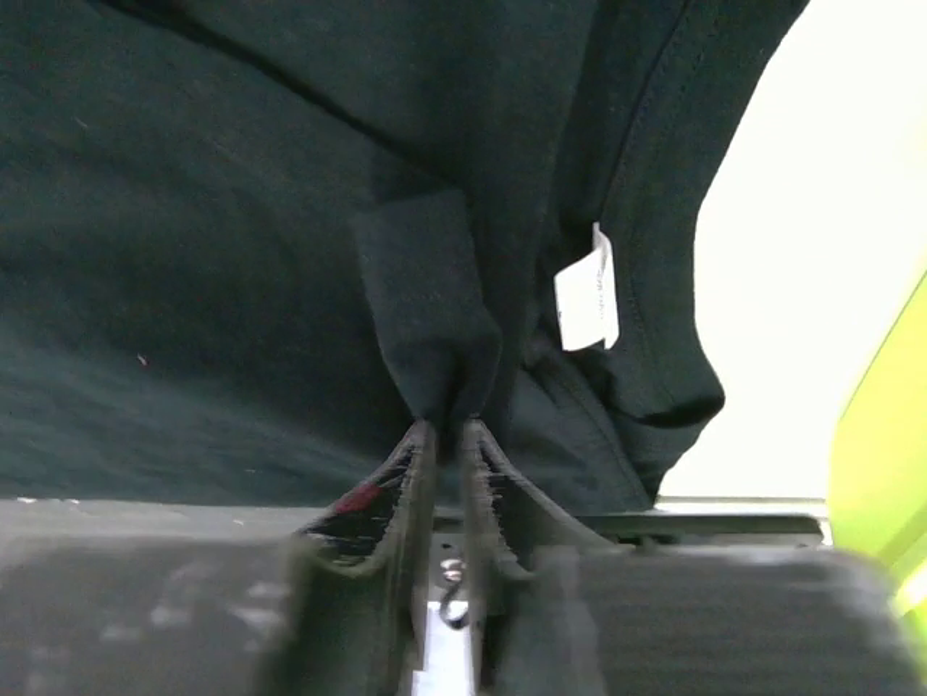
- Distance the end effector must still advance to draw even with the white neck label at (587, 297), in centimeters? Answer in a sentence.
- To be level with the white neck label at (587, 297), the gripper must still advance 4.2 cm.
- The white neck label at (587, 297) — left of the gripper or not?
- no
